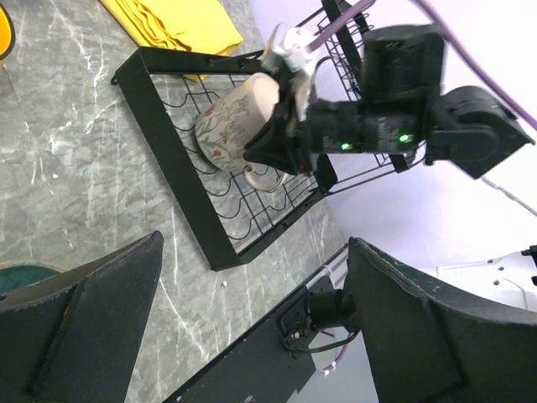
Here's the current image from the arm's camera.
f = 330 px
- Should the hand be moved left or right to match up with the mug at (237, 117)?
- Horizontally, the mug at (237, 117) is offset from the gripper to the left.
- how far forward along the tool axis is the mug at (237, 117) relative to the finger tips
Roughly is fine.
- The approach depth from the fingertips to the mug at (237, 117) is about 271 mm.
